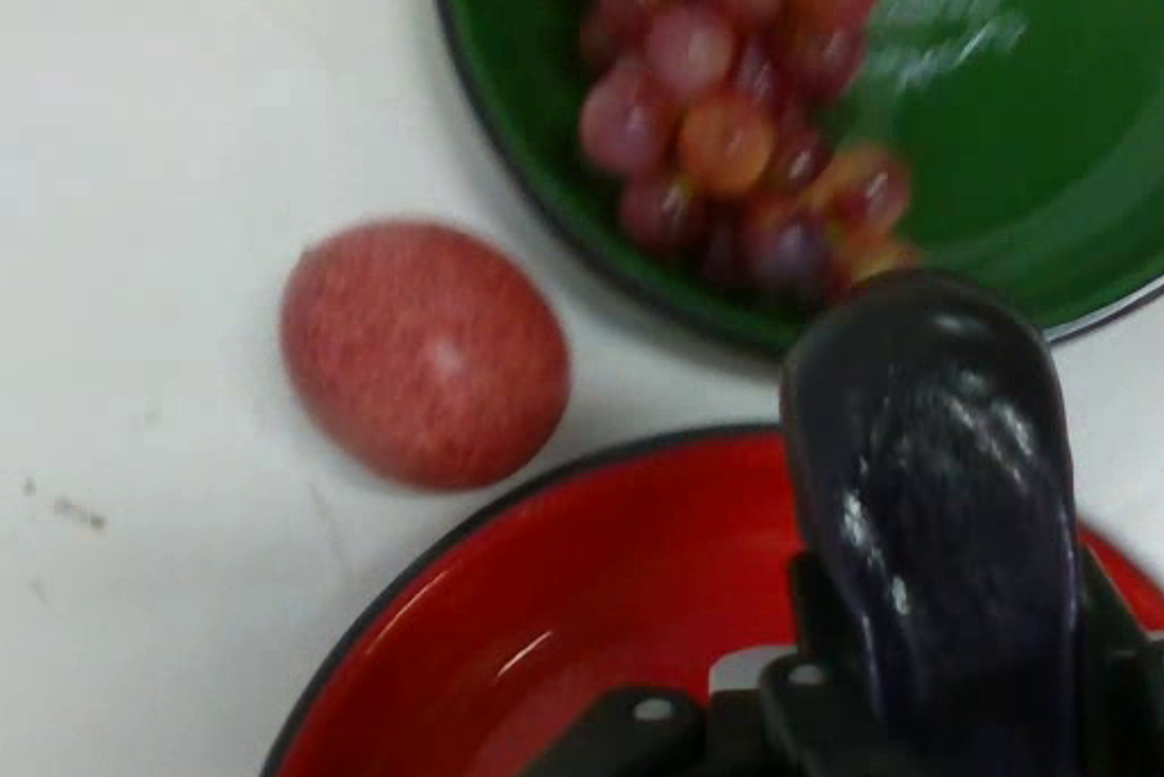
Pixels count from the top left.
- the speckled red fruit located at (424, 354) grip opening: 0.06 m
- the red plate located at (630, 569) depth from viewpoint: 0.32 m
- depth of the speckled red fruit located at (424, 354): 0.28 m
